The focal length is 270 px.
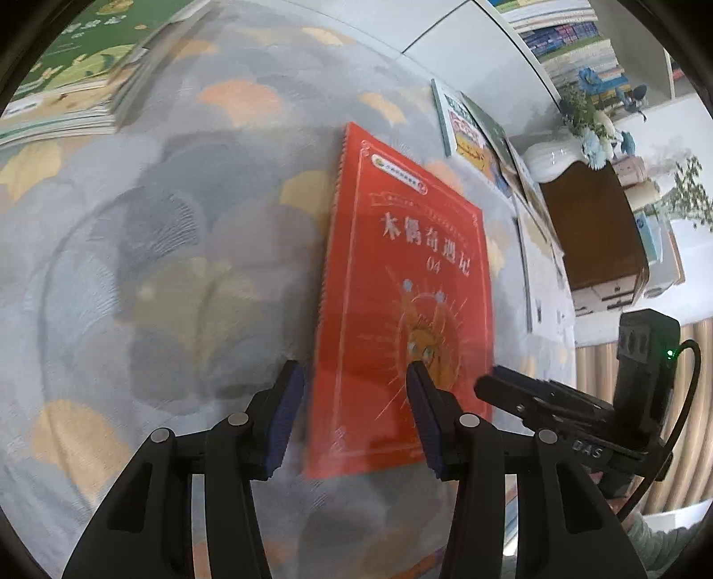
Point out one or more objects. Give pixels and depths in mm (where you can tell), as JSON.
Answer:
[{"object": "red book", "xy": [401, 285], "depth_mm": 163}, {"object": "patterned cloth", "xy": [156, 250], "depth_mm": 94}, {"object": "brown cabinet", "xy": [593, 232]}]

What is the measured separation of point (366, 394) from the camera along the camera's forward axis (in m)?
0.134

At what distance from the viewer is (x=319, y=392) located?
0.121 m

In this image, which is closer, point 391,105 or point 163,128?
point 163,128

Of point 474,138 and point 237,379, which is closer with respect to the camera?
point 237,379

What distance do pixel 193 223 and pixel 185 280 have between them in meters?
0.027

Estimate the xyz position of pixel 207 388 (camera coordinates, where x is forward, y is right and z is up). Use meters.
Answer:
(0.097, -0.060, -0.038)

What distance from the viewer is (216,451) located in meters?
0.061

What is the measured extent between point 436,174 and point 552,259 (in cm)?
32.4

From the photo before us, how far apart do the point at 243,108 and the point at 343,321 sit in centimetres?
14.4

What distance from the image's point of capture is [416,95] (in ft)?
0.885

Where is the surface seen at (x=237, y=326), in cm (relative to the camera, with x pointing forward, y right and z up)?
(11.0, -5.0, -1.3)

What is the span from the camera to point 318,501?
110mm

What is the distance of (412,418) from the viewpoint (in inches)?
5.84

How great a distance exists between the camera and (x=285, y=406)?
0.299 ft

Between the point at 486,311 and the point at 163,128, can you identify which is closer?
the point at 163,128

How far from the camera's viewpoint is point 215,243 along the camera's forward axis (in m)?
0.110

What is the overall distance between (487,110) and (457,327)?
1.740ft
